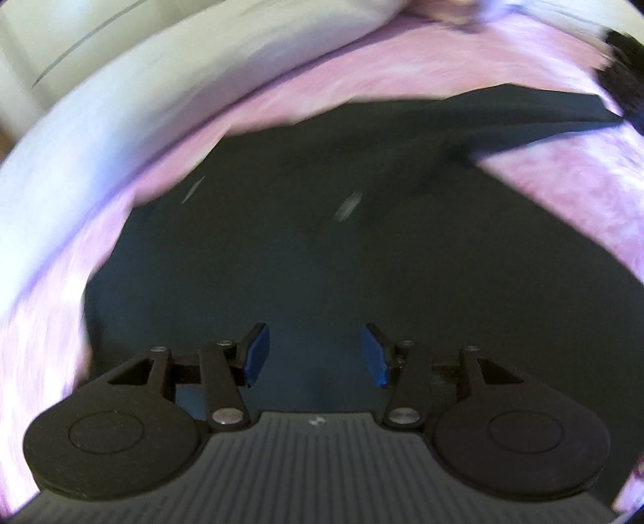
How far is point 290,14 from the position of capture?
400 millimetres

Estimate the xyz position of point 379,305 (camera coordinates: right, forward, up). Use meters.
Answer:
(0.052, 0.233, -0.037)

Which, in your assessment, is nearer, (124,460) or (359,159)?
(124,460)

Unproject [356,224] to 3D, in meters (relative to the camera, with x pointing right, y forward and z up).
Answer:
(0.038, 0.273, 0.031)

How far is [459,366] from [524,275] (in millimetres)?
188

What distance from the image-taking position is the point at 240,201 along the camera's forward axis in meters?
0.320

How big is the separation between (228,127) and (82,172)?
253 mm

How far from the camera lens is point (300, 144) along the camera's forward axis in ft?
1.132

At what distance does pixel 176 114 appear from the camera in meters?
0.395

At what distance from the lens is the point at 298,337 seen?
0.234 metres

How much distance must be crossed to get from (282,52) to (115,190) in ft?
1.189

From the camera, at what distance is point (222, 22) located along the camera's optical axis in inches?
15.99

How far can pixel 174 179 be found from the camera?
376 millimetres

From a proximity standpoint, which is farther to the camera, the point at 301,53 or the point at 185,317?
the point at 301,53

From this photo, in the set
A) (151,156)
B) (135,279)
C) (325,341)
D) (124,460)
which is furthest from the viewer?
(151,156)

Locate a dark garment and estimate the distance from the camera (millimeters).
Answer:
(322, 250), 268 millimeters

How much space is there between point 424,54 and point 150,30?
1.384 m

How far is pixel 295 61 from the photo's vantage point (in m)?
0.445
